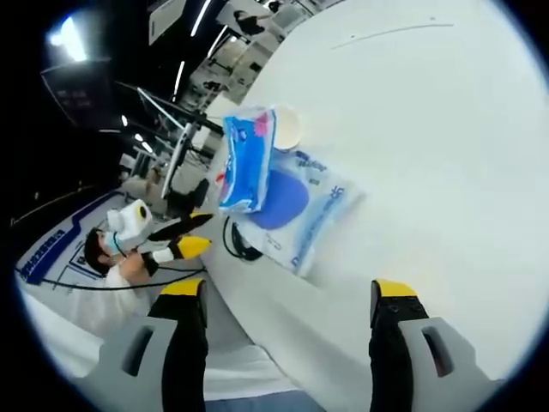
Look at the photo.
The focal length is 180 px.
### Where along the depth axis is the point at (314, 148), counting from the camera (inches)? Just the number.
9.2

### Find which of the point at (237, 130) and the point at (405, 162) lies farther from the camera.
point at (237, 130)

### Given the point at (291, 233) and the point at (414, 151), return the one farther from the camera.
point at (291, 233)

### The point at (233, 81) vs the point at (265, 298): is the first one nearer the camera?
no

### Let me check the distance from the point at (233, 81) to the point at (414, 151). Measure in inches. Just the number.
189.3

